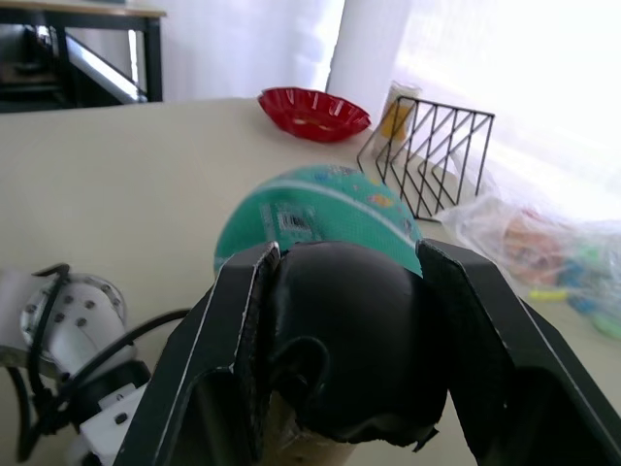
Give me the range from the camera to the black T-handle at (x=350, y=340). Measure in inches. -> 2.6 in
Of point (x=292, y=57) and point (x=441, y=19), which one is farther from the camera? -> Point (x=292, y=57)
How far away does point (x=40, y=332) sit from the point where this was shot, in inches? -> 8.6 in
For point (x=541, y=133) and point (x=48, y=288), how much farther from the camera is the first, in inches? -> 18.9 in
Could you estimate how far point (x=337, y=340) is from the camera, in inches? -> 2.6 in
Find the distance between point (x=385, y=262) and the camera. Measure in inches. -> 3.2 in
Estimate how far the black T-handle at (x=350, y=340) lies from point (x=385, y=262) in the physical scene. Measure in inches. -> 0.9 in
